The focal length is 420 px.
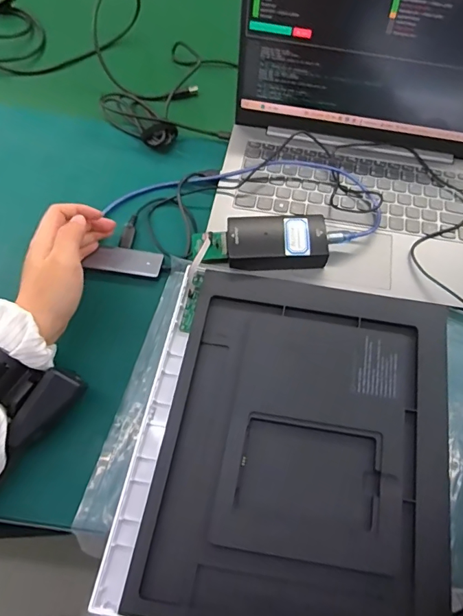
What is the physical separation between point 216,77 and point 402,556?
61.4 cm

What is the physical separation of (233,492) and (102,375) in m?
0.170

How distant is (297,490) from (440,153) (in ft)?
1.446

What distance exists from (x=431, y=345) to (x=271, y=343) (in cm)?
15.5

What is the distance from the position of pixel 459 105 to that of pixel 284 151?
0.712 feet

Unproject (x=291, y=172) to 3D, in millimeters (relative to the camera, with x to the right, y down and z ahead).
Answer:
(75, -164, 505)

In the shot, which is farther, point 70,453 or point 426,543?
point 70,453

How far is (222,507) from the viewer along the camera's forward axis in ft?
1.136

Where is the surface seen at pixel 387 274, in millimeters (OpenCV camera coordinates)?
(171, -36, 444)

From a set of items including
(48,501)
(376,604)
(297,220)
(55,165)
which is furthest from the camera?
(55,165)

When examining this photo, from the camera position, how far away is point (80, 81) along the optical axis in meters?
0.598

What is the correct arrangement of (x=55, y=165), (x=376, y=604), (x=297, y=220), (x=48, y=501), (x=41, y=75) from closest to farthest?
(x=376, y=604), (x=48, y=501), (x=297, y=220), (x=55, y=165), (x=41, y=75)

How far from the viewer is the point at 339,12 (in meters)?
0.446

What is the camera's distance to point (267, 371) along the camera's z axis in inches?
15.51

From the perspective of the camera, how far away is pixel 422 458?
0.349 m

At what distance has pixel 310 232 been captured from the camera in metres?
0.432

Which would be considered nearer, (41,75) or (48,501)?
(48,501)

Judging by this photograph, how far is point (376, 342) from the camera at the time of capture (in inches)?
15.63

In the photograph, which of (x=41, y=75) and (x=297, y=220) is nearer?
(x=297, y=220)

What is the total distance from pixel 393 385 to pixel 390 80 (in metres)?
0.356

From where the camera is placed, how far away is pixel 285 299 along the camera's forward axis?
16.51 inches

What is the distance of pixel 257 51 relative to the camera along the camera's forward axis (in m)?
0.489

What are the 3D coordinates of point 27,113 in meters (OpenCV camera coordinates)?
(-0.246, -0.237, 0.542)
